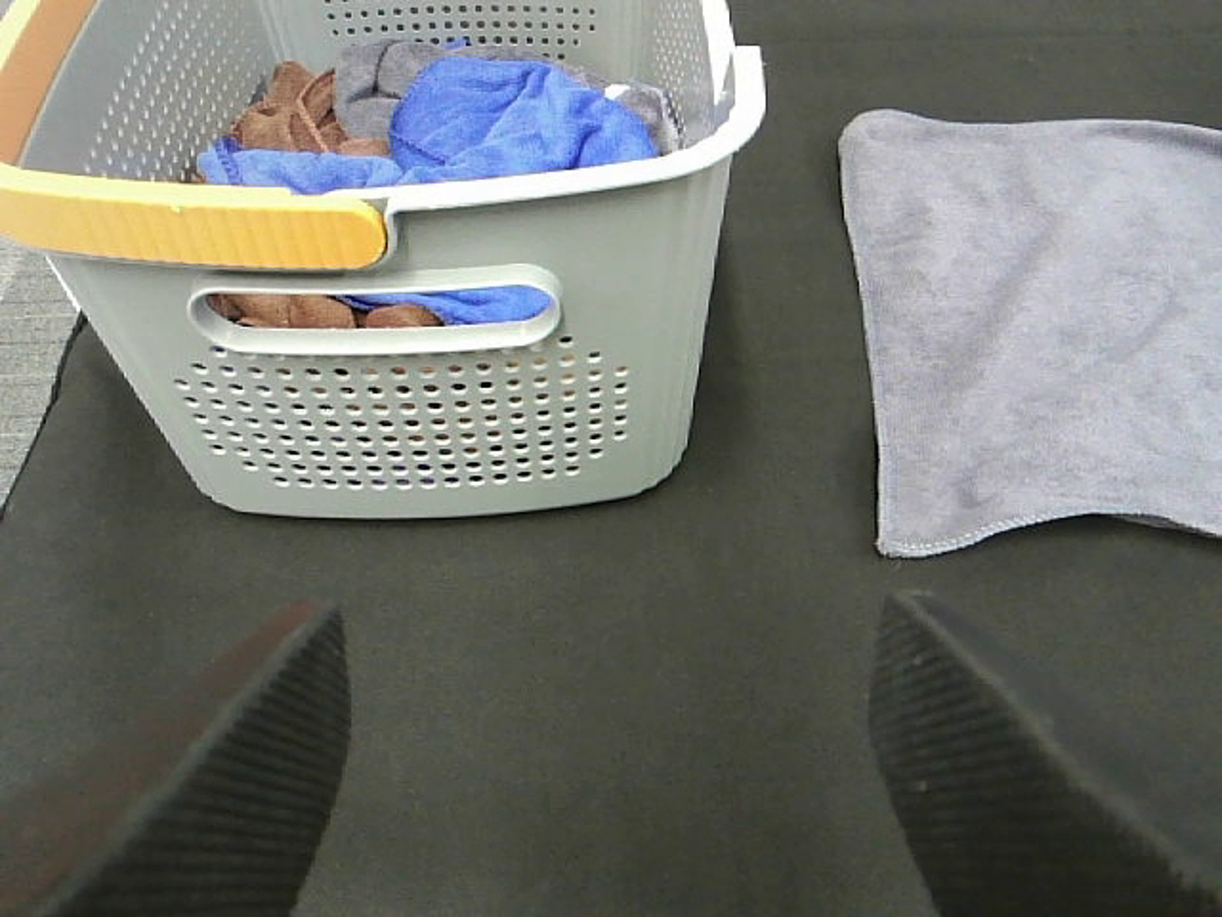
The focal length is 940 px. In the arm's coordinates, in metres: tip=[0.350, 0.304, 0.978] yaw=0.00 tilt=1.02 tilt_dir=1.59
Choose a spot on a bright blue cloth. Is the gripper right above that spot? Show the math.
Bright blue cloth: at (472, 119)
Spot straight below the gripper: below the picture
Error right in the picture ~ -0.073 m
Error up in the picture ~ 0.379 m
Picture right, in the arm's axes = (cos(yaw), sin(yaw)) = (cos(0.00), sin(0.00)) = (1.000, 0.000)
Picture up, in the arm's axes = (-sin(yaw), cos(yaw)) = (0.000, 1.000)
Move = error right * picture right + error up * picture up = -0.073 * (1.000, 0.000) + 0.379 * (0.000, 1.000) = (-0.073, 0.379) m
Target = tip + move = (0.350, 0.304) + (-0.073, 0.379) = (0.277, 0.683) m
Distance to move = sqrt((-0.073)**2 + 0.379**2) = 0.386 m
Lined up (within 0.02 m)? 0.386 >= 0.02, so no
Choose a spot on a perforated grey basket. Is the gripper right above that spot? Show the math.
Perforated grey basket: at (562, 409)
Spot straight below the gripper: below the picture
Error right in the picture ~ -0.019 m
Error up in the picture ~ 0.178 m
Picture right, in the arm's axes = (cos(yaw), sin(yaw)) = (cos(0.00), sin(0.00)) = (1.000, 0.000)
Picture up, in the arm's axes = (-sin(yaw), cos(yaw)) = (0.000, 1.000)
Move = error right * picture right + error up * picture up = -0.019 * (1.000, 0.000) + 0.178 * (0.000, 1.000) = (-0.019, 0.178) m
Target = tip + move = (0.350, 0.304) + (-0.019, 0.178) = (0.331, 0.482) m
Distance to move = sqrt((-0.019)**2 + 0.178**2) = 0.179 m
Lined up (within 0.02 m)? 0.179 >= 0.02, so no
